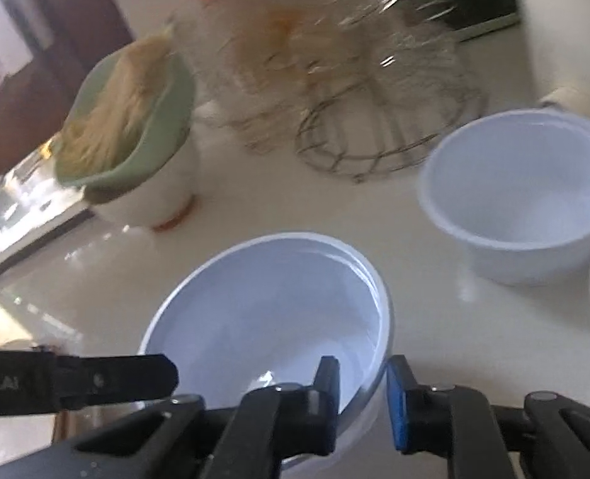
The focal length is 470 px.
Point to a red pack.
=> No red pack in view, so I can't say.
Between the point at (400, 306) and the pale blue plastic bowl located at (275, 300), how far is it? Reply in plain English.
=> The direct distance between the pale blue plastic bowl located at (275, 300) and the point at (400, 306) works out to 0.09 m.
